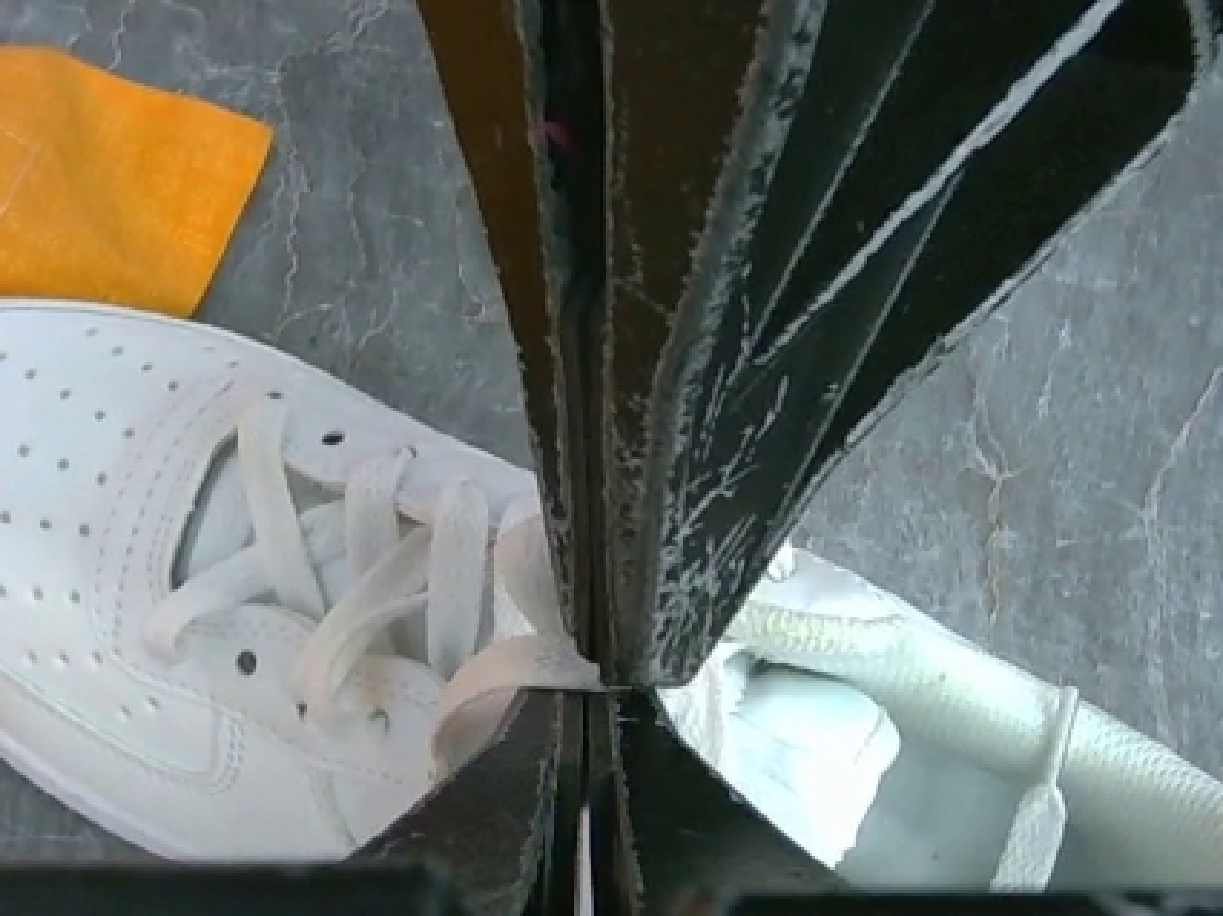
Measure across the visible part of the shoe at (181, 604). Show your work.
True span ≈ 9.5 cm
Opposite edges: (80, 810), (300, 364)
Span in the image = √((300 - 80)² + (810 - 364)²) = 497 px
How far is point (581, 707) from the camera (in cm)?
12.2
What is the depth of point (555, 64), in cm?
8.8
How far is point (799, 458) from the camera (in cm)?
9.6
